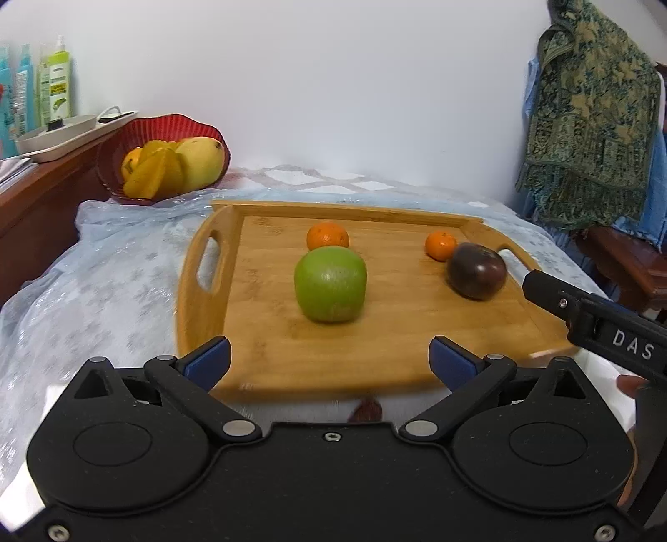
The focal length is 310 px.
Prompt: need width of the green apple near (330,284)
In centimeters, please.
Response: Approx. 5.3 cm.

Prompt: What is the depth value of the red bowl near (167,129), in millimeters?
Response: Approx. 461 mm.

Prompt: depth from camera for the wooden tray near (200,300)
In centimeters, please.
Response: Approx. 22.1 cm.

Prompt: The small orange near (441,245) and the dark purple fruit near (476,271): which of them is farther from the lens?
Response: The small orange.

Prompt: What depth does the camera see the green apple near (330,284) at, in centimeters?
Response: Approx. 21.8 cm.

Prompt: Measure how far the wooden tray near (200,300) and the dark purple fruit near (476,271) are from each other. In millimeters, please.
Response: Approx. 243 mm.

